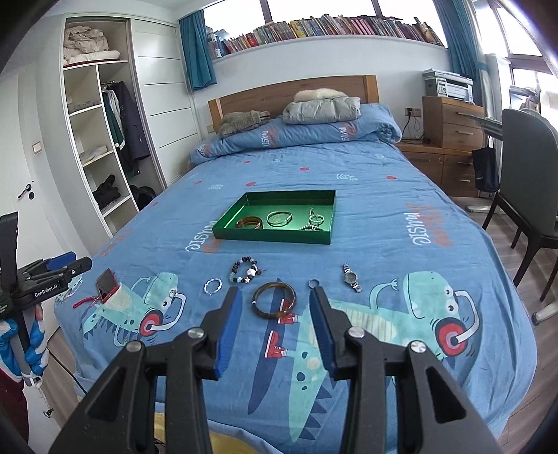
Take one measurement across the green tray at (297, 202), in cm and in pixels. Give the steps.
Actual size: about 30.5 cm
Edges: (225, 212), (333, 217)
Size in the image = sqrt((333 - 225)^2 + (217 - 212)^2) = 108 px
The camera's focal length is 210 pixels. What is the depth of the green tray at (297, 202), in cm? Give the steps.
Depth = focal length * actual size / size in the image = 210 * 30.5 / 108 = 59.3 cm
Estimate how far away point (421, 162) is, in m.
1.328
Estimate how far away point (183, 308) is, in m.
0.386
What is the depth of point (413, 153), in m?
1.318
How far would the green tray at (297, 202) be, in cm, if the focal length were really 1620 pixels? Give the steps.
Depth = focal length * actual size / size in the image = 1620 * 30.5 / 108 = 457.5 cm
